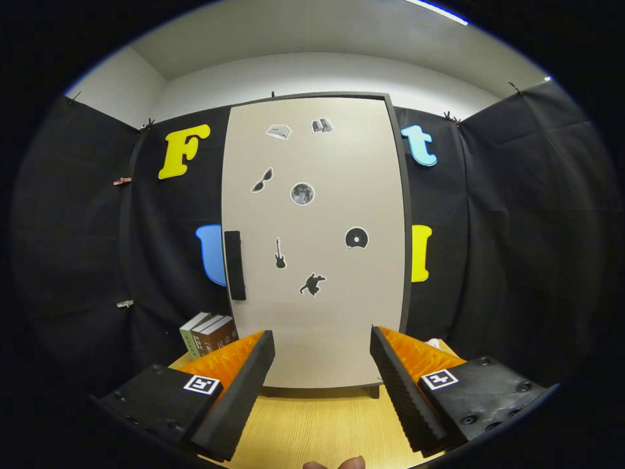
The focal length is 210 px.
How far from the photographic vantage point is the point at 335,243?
0.317 meters

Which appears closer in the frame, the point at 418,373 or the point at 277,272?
the point at 418,373

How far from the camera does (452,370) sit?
0.188 feet

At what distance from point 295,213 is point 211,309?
58.6 centimetres

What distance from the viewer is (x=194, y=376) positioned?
0.062 meters

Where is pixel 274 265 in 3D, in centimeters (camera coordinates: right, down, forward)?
(-5.9, 5.4, 32.2)

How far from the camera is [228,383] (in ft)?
0.224

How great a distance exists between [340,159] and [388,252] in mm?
183

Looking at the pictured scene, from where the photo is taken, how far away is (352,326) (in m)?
0.314

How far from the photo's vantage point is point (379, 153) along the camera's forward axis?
0.314 m

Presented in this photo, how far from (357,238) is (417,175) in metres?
0.539

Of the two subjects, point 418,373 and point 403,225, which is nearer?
point 418,373

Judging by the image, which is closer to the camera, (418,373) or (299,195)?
(418,373)

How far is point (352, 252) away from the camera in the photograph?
0.315 meters

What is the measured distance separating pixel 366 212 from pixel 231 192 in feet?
0.718

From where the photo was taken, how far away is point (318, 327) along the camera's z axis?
317mm

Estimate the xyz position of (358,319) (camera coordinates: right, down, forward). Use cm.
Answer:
(7.3, 15.7, 31.3)
